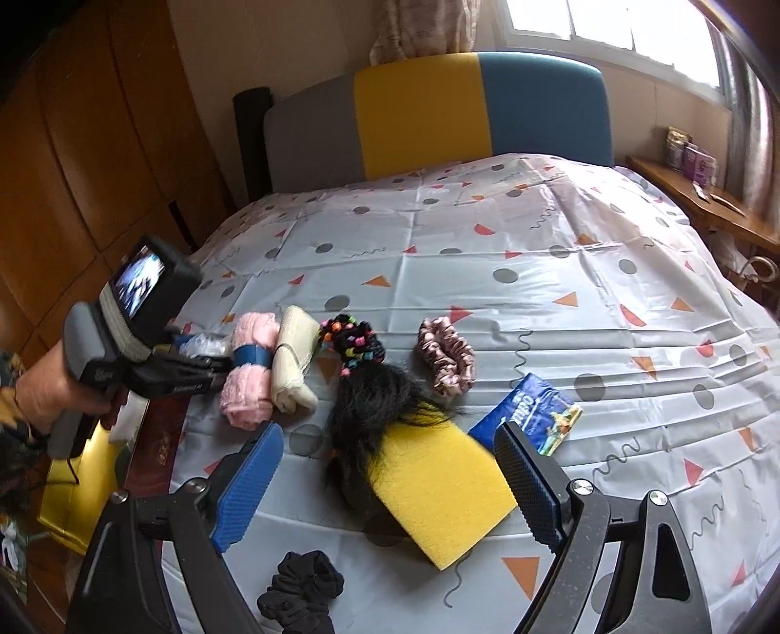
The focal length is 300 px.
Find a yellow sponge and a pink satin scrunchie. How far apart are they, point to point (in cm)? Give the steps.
Yellow sponge: pixel (438, 493), depth ≈ 15.7 cm
Pink satin scrunchie: pixel (446, 361), depth ≈ 24.3 cm
Difference across the image ≈ 7.4 cm
Depth difference = 24.3 - 15.7 = 8.6 cm
Straight-line distance = sqrt(difference across the image^2 + depth difference^2) = sqrt(7.4^2 + 8.6^2) = 11.3 cm
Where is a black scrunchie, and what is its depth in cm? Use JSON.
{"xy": [300, 589], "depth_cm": 12.7}
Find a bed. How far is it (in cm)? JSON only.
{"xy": [487, 272], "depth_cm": 33.7}
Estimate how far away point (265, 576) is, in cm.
15.0
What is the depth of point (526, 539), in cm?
14.6
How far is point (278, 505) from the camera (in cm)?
19.1
